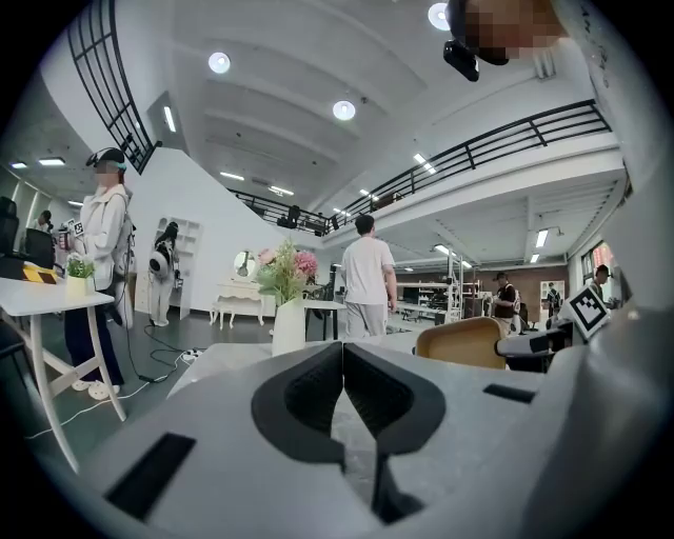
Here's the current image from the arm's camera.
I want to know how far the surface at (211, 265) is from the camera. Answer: Its depth is about 258.5 centimetres.
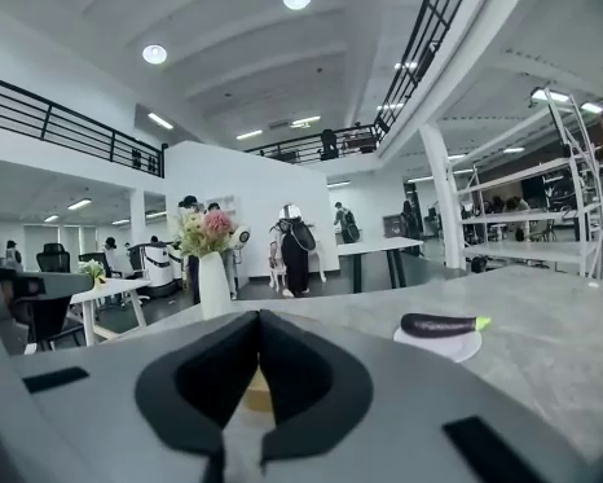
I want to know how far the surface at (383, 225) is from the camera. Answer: Its depth is about 477.0 centimetres.
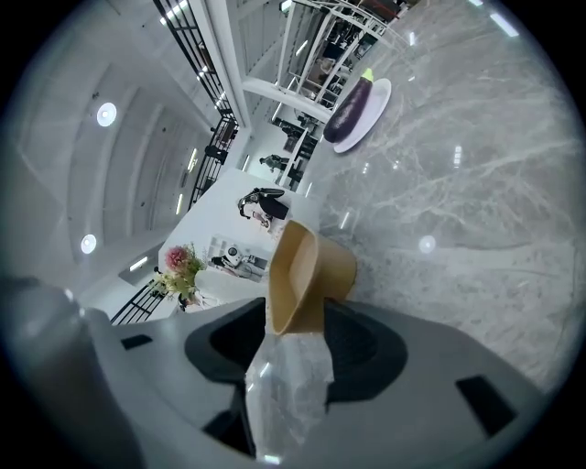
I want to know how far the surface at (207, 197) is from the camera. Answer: Its depth is about 307.0 centimetres.
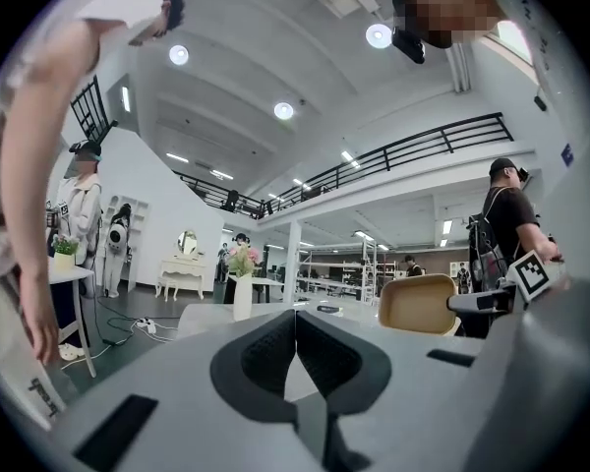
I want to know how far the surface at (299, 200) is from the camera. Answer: Its depth is about 431.5 centimetres.
